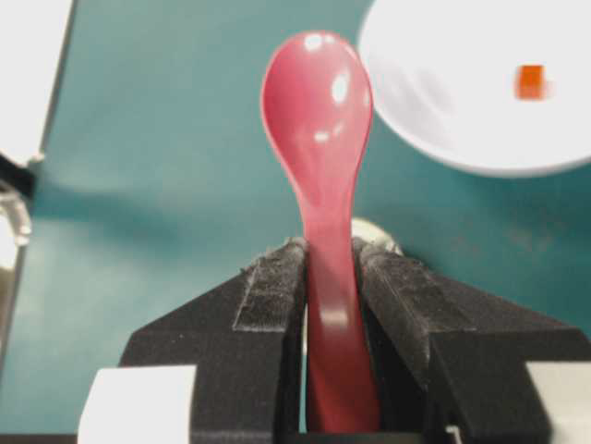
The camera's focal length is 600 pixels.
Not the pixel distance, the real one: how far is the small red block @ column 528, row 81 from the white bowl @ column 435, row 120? 0.053 m
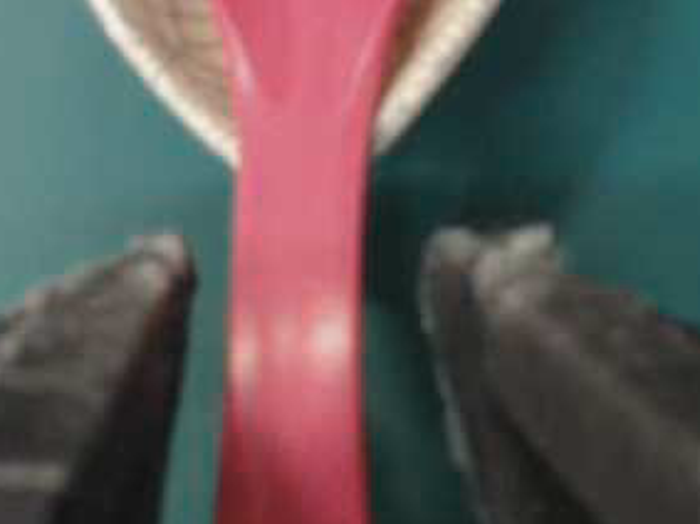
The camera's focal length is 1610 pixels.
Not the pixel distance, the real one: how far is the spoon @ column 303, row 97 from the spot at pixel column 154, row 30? 0.020 m
